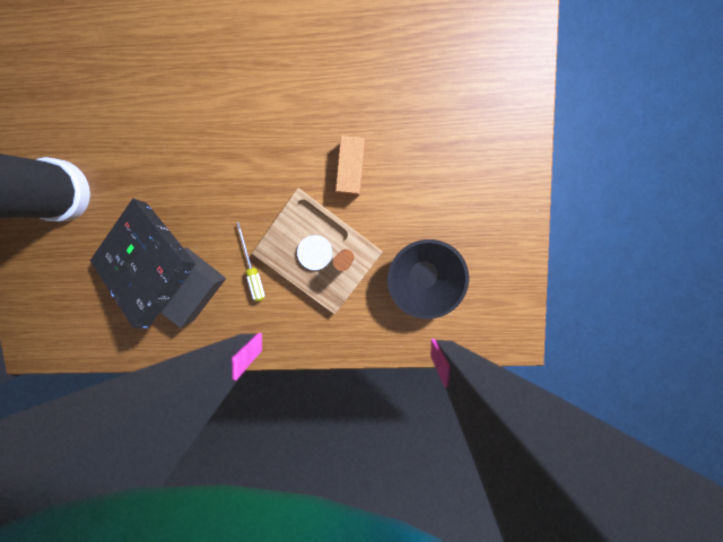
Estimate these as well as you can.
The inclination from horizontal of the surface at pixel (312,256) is 0°.
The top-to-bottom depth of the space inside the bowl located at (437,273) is 4.2 centimetres.
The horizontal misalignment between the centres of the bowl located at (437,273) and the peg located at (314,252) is 16.1 centimetres.
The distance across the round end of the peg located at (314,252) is 4.8 centimetres.
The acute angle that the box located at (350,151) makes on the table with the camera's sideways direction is 84°.
